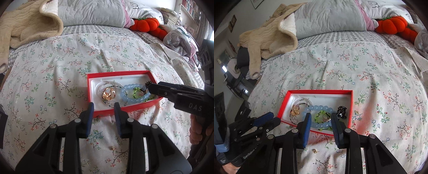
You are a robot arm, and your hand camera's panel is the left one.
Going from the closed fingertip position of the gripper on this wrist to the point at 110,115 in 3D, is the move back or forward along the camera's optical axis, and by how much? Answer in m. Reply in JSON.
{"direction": "forward", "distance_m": 0.058}

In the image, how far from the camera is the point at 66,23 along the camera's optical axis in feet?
1.559

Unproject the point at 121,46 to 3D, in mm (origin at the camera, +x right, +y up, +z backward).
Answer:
(94, 197, -389)

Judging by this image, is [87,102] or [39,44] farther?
[39,44]

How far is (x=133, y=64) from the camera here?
313 millimetres

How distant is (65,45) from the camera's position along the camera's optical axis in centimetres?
34.0

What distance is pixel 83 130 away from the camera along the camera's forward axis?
0.219 ft

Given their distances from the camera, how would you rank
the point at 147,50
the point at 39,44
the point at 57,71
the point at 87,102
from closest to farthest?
the point at 87,102 < the point at 57,71 < the point at 39,44 < the point at 147,50

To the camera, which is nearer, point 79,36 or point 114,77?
point 114,77

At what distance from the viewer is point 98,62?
0.302 metres

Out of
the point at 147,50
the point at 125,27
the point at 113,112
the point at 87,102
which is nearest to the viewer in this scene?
the point at 113,112

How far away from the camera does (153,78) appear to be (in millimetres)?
198

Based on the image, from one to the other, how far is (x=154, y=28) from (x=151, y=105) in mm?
783

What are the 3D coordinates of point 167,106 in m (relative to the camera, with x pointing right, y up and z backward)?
(0.222, -0.076, -0.217)

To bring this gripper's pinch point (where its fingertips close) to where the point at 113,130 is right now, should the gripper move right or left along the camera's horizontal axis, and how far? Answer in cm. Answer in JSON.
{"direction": "right", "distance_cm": 2.4}

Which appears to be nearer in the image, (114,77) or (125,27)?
(114,77)

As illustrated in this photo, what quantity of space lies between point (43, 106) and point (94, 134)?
15.5cm

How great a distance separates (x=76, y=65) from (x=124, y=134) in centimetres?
28.2

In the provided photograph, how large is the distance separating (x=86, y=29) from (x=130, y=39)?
11.24 inches

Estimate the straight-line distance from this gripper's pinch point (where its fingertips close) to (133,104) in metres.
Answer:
0.065

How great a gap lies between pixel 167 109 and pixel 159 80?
0.126 m

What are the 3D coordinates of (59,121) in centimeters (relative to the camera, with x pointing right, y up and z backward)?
(-10.6, -9.1, -16.5)

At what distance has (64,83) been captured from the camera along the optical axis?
0.227 m

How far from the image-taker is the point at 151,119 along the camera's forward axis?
0.189m

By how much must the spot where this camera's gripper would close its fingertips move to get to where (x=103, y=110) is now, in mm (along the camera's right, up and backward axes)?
(1, -14, -16)

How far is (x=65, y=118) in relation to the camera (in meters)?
0.172

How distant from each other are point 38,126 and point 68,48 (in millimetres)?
347
